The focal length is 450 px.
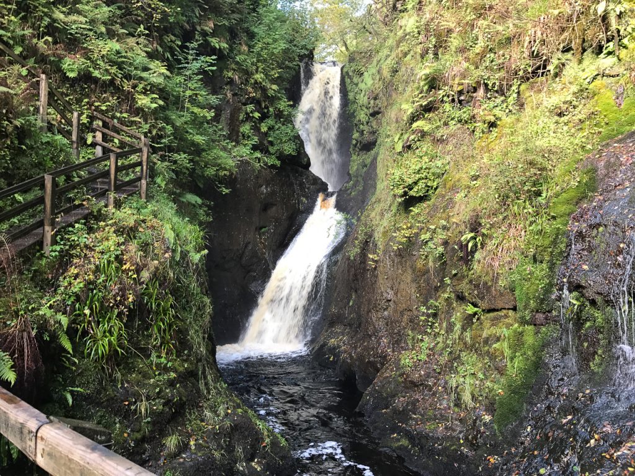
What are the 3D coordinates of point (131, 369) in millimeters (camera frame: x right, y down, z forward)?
(-2528, 1788, 6059)

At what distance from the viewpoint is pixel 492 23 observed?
9.80m

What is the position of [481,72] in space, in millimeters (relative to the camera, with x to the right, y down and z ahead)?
(3533, -3559, 9617)

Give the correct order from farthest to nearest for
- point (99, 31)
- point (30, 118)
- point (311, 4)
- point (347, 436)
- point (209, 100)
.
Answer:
point (311, 4) → point (209, 100) → point (99, 31) → point (347, 436) → point (30, 118)

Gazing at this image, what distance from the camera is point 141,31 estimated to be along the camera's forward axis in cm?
1330

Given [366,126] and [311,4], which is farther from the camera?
[311,4]

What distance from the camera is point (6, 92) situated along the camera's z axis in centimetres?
626

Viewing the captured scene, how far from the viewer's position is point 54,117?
9.75 m

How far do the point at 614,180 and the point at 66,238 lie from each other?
25.0 feet

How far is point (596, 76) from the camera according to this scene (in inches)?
301

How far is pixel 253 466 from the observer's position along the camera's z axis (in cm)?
632

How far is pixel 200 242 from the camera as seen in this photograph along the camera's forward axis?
348 inches

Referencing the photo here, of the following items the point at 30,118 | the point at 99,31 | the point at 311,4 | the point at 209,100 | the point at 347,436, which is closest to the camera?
the point at 30,118

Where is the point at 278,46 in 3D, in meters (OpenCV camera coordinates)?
(-1.54, -7.48, 17.45)

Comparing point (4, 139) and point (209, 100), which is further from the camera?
point (209, 100)

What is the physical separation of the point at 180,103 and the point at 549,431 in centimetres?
1217

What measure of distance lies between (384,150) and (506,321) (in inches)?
312

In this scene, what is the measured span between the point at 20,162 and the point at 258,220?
34.1 ft

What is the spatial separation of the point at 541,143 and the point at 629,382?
3873mm

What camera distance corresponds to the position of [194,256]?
25.5 feet

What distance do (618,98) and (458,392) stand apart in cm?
534

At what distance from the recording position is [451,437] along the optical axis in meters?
6.79
